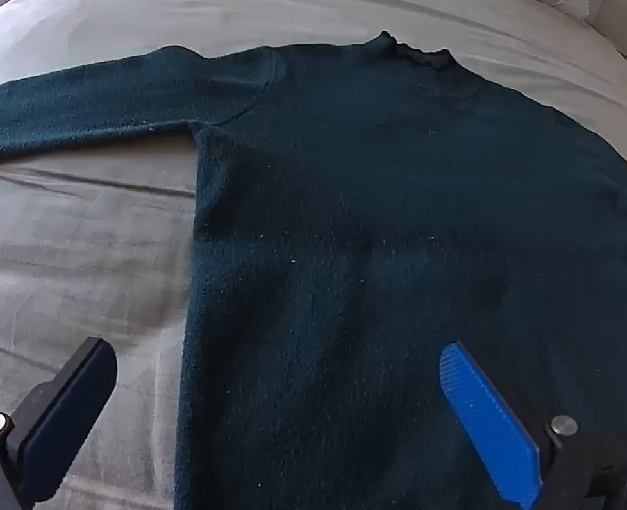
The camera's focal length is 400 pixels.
How much farther off is the dark green long-sleeved sweater located at (405, 219) than the spot at pixel (356, 391) in centimetres? Return JSON.
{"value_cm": 7.8}
How far does the bed located at (20, 283) lie from the point of view of this shot in centimetres? Return JSON.
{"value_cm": 18.4}
Estimate depth: the spot at pixel (266, 70). [centimetres] Return JSON.
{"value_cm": 34.3}
As seen in the photo, which lies farther from the camera: the spot at pixel (308, 58) or the spot at pixel (463, 206)? Return JSON.
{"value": "spot at pixel (308, 58)"}
Guess how far the spot at pixel (267, 408) is from the lens. [centimetres] Return JSON.
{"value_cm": 17.8}
Does the spot at pixel (411, 29) appear deeper in the image than the spot at pixel (354, 167)? Return JSON.
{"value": true}
What distance is there between the spot at pixel (267, 408) and the spot at pixel (308, 58) in centimetres? Return JSON.
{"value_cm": 33.5}
